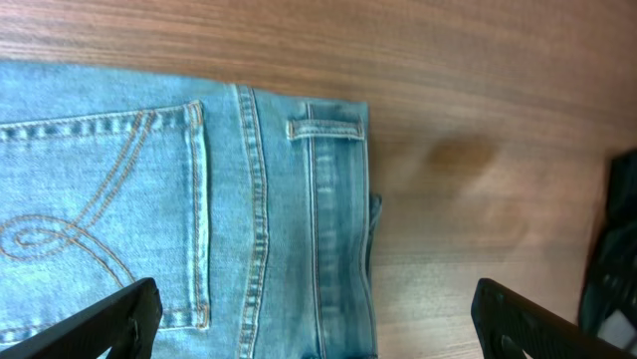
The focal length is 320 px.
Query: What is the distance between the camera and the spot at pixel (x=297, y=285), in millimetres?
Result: 277 millimetres
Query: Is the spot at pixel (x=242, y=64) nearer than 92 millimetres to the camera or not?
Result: no
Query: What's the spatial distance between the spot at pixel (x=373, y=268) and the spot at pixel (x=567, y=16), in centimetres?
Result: 31.7 centimetres
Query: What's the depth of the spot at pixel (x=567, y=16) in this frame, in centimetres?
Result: 32.0 centimetres
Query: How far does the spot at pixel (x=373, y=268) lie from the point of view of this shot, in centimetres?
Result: 30.3 centimetres
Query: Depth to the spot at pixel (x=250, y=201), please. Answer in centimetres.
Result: 24.9 centimetres
